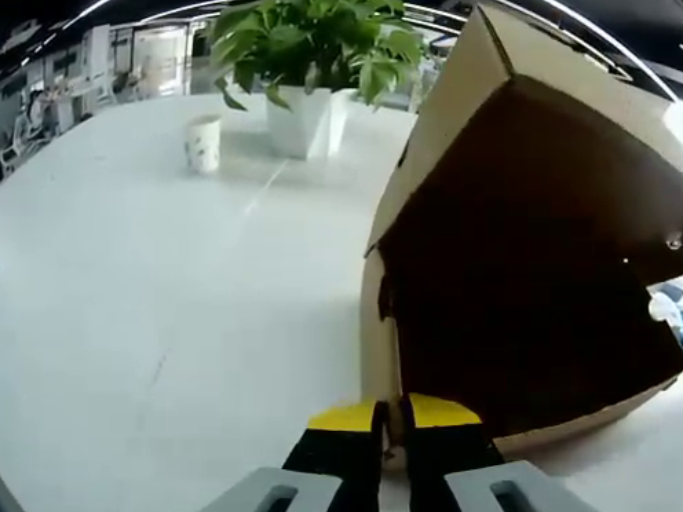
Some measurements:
nearer the camera, the white pot at (309, 120) or the spot at (406, 109): the white pot at (309, 120)
the desk at (142, 296) z-depth: 232 millimeters
the desk at (142, 296) ↔ the spot at (218, 47) distance: 332 millimeters
the plant at (314, 26) depth from viewpoint: 314 millimeters
